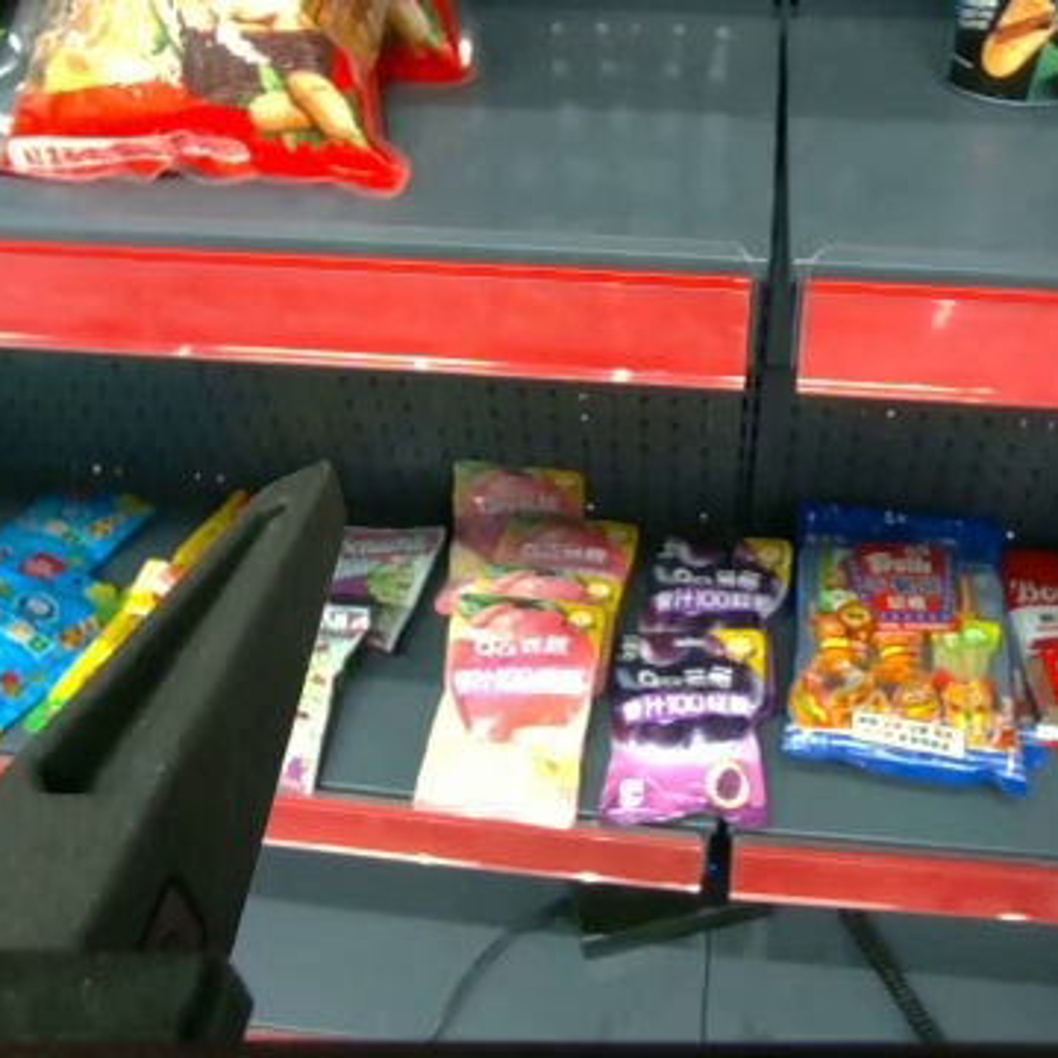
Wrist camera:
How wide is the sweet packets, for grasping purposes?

Approximately 11.3 cm

